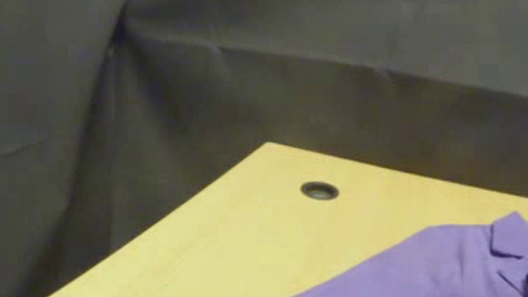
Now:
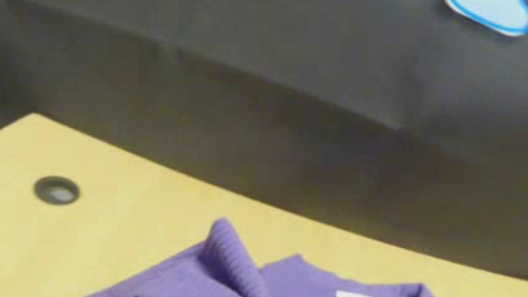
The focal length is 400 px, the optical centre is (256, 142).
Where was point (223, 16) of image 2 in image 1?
[420, 40]
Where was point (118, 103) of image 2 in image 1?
[346, 121]
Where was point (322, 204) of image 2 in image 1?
[522, 181]
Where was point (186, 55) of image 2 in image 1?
[398, 75]
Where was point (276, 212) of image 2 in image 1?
[488, 193]
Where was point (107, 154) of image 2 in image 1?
[345, 164]
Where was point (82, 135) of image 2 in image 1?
[311, 152]
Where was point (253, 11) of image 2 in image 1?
[442, 33]
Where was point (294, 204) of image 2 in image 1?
[500, 185]
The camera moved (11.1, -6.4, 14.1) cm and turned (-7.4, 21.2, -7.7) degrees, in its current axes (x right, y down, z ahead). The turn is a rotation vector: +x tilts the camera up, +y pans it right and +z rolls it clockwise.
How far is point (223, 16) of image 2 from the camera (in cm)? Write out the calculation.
In image 1: (420, 40)
Lens distortion: too large to triangulate
Depth ≈ 49.5 cm
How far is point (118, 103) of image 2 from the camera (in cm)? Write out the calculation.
In image 1: (346, 121)
Lens distortion: too large to triangulate
Depth ≈ 55.8 cm
